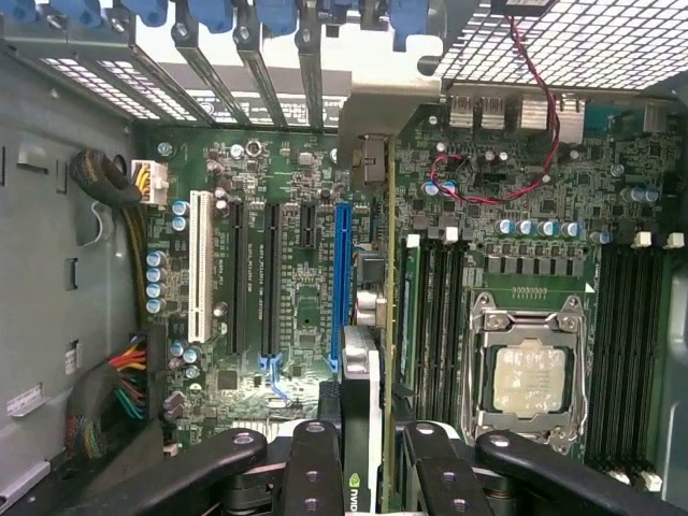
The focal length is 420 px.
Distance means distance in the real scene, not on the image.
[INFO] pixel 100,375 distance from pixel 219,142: 14.0 cm.
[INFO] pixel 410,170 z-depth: 25.1 cm.
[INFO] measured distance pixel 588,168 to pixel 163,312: 27.0 cm.
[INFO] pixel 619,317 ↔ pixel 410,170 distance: 15.7 cm.
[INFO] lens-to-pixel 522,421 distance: 25.9 cm.
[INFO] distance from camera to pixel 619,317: 25.7 cm.
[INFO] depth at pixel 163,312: 25.1 cm.
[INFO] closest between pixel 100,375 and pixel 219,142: Pixel 100,375.
